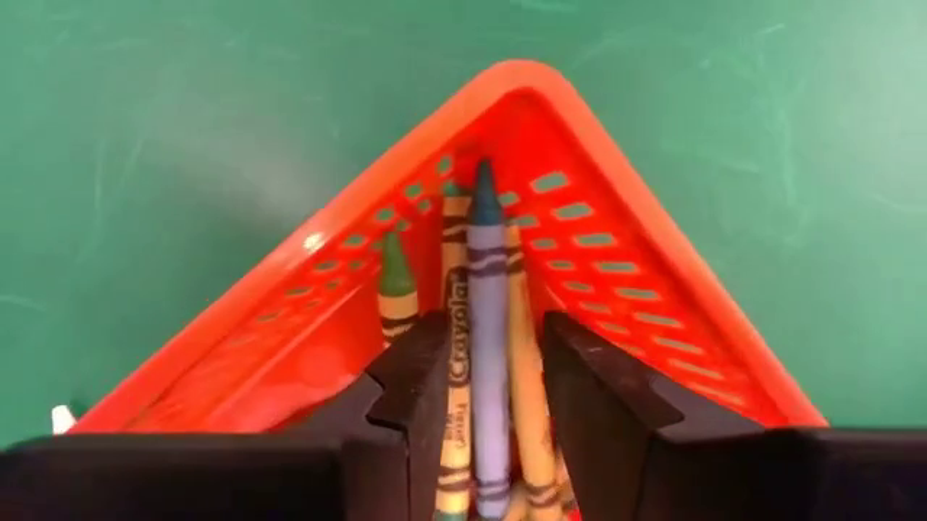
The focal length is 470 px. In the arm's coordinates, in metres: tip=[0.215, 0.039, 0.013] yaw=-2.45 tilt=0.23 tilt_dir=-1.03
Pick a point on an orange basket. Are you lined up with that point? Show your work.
Orange basket: pixel (609, 275)
Spot straight below the gripper: (506, 337)
Error right in the image: about 0.020 m
Error up in the image: about 0.016 m
Image right, in the arm's axes = (cos(yaw), sin(yaw)) = (cos(-2.45), sin(-2.45)) = (-0.770, -0.638)
Image up, in the arm's axes = (-sin(yaw), cos(yaw)) = (0.638, -0.770)
Move = error right * image right + error up * image up = 0.020 * (-0.770, -0.638) + 0.016 * (0.638, -0.770) = (-0.005, -0.025) m
New position = tip + move = (0.215, 0.039) + (-0.005, -0.025) = (0.210, 0.014) m
Length of the move = sqrt((-0.005)^2 + (-0.025)^2) = 0.025 m
Lined up (within 0.02 m)? 0.025 >= 0.02, so no
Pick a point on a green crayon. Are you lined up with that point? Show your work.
Green crayon: pixel (394, 290)
Spot straight below the gripper: (506, 337)
Error right in the image: about -0.025 m
Error up in the image: about 0.012 m
Image right, in the arm's axes = (cos(yaw), sin(yaw)) = (cos(-2.45), sin(-2.45)) = (-0.770, -0.638)
Image up, in the arm's axes = (-sin(yaw), cos(yaw)) = (0.638, -0.770)
Move = error right * image right + error up * image up = -0.025 * (-0.770, -0.638) + 0.012 * (0.638, -0.770) = (0.027, 0.007) m
New position = tip + move = (0.215, 0.039) + (0.027, 0.007) = (0.242, 0.046) m
Length of the move = sqrt(0.027^2 + 0.007^2) = 0.028 m
Lined up (within 0.02 m)? 0.028 >= 0.02, so no
